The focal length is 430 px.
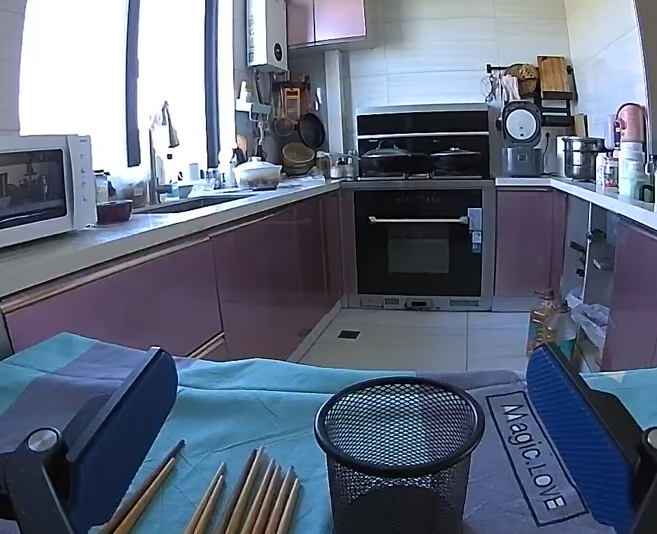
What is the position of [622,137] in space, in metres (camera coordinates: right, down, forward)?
(1.250, -0.529, 1.460)

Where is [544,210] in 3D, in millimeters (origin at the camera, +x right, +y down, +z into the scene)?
(1202, -299, 2168)

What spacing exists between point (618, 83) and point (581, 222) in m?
0.76

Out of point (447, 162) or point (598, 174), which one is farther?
point (447, 162)

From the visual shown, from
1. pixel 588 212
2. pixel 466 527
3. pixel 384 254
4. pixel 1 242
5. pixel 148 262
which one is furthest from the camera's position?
pixel 384 254

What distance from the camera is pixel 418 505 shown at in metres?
0.18

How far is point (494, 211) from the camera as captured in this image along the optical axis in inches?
89.00

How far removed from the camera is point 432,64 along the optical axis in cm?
265.3

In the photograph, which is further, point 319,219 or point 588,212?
point 319,219

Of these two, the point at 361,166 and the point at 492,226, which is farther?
the point at 361,166

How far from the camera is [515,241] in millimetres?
2269

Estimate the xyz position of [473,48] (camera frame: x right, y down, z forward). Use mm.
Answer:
(981, -1483, 2540)

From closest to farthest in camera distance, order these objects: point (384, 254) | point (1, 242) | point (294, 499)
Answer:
point (294, 499), point (1, 242), point (384, 254)

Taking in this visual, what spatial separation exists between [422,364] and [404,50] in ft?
6.89

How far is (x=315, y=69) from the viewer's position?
2.86 metres

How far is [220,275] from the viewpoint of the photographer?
130.4 cm

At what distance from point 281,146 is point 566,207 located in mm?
1891

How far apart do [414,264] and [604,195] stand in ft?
4.47

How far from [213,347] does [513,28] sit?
107.06 inches

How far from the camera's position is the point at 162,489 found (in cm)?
27.5

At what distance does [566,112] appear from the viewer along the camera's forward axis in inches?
95.18

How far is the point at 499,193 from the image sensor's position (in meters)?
2.23

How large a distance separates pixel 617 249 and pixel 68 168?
5.292 ft
